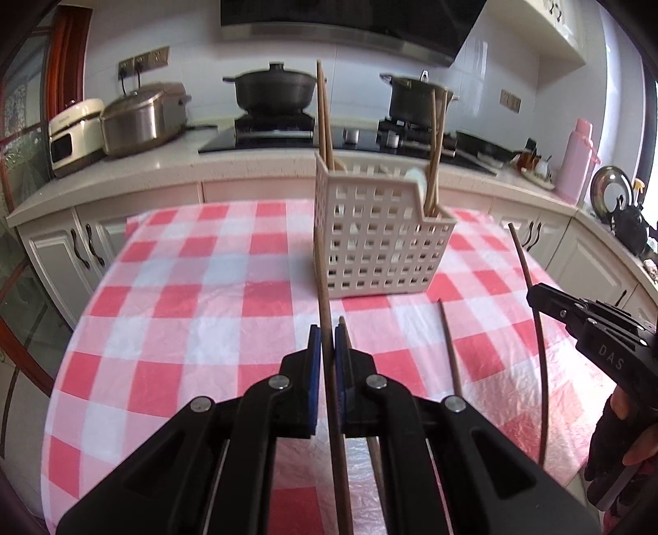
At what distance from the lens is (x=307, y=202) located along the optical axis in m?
0.495

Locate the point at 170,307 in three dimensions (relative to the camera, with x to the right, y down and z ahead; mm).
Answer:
(-186, 42, 255)

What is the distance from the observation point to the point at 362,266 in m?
0.264

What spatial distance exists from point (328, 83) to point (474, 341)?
1007 mm

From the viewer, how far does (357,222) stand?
229 mm

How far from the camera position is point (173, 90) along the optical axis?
51.6 cm

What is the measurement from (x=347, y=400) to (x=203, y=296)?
259 mm

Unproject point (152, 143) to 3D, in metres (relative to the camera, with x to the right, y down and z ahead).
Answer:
(-0.503, -0.366, 0.532)

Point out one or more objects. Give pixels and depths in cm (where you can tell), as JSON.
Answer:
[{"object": "brown chopstick", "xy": [322, 284], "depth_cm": 15.2}, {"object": "white perforated caddy", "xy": [378, 250], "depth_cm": 25.4}, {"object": "rice cooker", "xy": [141, 117], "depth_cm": 45.7}, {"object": "pink flask", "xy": [578, 160]}]

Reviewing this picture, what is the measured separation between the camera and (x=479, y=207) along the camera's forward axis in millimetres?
587

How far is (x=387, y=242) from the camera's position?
251 millimetres

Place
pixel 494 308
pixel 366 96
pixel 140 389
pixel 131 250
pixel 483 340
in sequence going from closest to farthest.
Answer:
pixel 140 389
pixel 483 340
pixel 494 308
pixel 131 250
pixel 366 96

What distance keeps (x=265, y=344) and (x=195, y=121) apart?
998 mm

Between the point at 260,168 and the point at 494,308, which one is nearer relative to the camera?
the point at 494,308

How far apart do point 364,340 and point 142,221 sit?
0.480 m

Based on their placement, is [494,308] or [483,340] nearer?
[483,340]

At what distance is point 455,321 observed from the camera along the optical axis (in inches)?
10.91

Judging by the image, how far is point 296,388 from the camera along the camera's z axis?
73 mm
